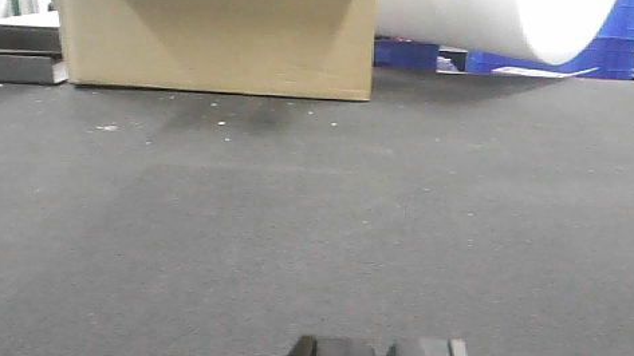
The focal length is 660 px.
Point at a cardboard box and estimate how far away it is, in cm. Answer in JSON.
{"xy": [267, 23], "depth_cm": 94.8}
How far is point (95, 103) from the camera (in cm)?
87.9
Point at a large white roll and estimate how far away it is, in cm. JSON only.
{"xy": [532, 4], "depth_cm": 105.1}
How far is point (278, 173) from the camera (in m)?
0.662
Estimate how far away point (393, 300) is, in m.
0.430
